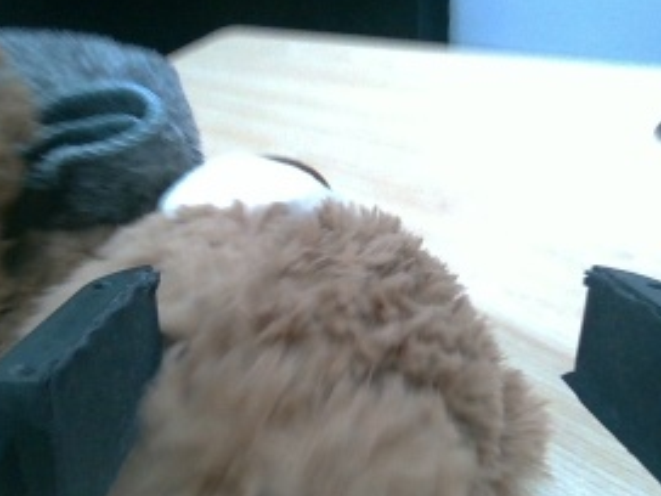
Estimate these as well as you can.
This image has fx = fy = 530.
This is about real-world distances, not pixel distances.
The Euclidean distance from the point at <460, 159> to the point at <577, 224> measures 97 mm.
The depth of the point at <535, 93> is 413 mm.
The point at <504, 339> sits 235 mm from the camera.
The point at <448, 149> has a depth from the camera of 369 mm.
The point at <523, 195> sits 314 mm from the camera.
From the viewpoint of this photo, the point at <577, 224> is 286 mm away.
